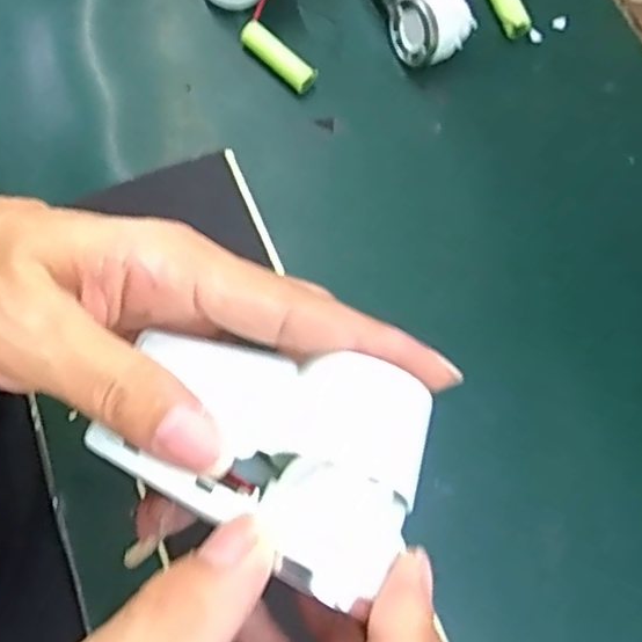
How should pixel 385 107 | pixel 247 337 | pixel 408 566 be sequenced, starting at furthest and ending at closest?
1. pixel 385 107
2. pixel 247 337
3. pixel 408 566

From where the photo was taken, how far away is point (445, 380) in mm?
213

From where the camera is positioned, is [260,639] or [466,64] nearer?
[260,639]

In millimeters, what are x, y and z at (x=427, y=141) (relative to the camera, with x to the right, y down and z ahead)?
(62, -108, 433)

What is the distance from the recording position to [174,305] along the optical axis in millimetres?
213

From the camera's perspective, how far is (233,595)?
0.17m

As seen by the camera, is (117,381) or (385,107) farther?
(385,107)

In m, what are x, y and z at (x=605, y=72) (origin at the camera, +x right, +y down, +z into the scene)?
(0.167, -0.150, 0.442)

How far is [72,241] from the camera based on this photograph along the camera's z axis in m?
0.20

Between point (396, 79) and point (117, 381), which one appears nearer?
point (117, 381)

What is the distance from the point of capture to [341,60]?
42.4 centimetres

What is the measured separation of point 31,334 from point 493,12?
367mm

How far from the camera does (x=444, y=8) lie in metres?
0.41

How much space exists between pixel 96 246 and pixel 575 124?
0.33 m

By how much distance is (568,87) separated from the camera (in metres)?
0.44

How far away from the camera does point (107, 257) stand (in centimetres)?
20.4

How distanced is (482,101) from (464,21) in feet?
0.16

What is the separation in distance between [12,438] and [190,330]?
0.931 feet

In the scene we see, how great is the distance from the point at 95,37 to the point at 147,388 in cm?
33.9

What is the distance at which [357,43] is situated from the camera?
1.406 ft

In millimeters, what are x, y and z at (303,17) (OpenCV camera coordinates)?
(-11, -189, 430)

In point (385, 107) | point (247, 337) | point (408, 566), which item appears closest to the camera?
point (408, 566)

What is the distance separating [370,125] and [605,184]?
13.8cm
